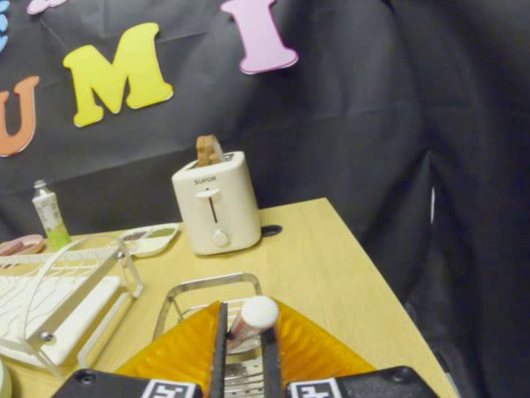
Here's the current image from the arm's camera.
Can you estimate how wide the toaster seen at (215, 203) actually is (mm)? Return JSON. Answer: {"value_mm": 122}
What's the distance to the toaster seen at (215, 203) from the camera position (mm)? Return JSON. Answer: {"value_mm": 459}
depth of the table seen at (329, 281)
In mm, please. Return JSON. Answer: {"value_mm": 326}
